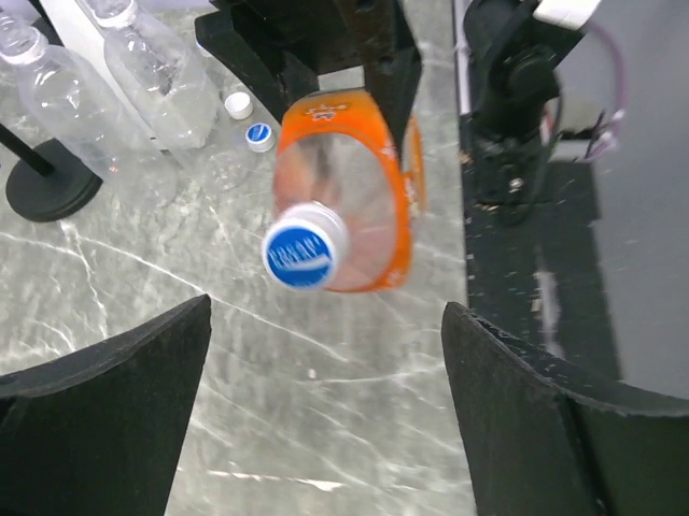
**Question:** For this image, determine the depth of the table at (323, 430).
**Answer:** It's roughly 34.6 centimeters from the lens.

**Question:** What's the as-the-crow-flies distance from the orange bottle at (355, 204) to the surface at (211, 110)?
**Answer:** About 27.9 centimeters apart.

**Question:** Give me the range from the camera to the surface at (646, 57).
**Answer:** That's 45.9 centimeters.

**Question:** Depth-wise, how much farther is the surface at (662, 129) than the surface at (153, 404)?
**Answer:** Roughly 31.4 centimeters farther from the camera.

**Question:** How far is the orange bottle at (355, 204) from where the picture was taken?
**Answer:** The depth is 19.1 centimeters.

**Question:** What's the depth of the surface at (506, 55) in this frame?
**Answer:** Around 32.4 centimeters.

